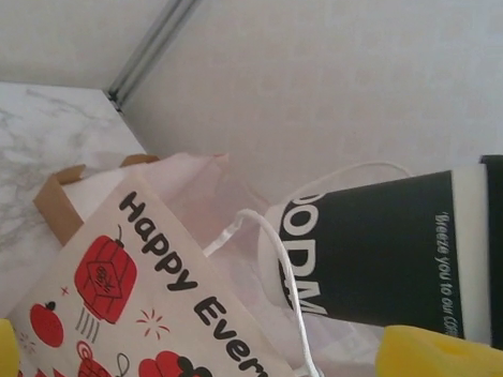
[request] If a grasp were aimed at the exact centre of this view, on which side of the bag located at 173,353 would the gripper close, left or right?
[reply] right
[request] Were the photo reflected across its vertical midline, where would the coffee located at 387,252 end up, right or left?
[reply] left
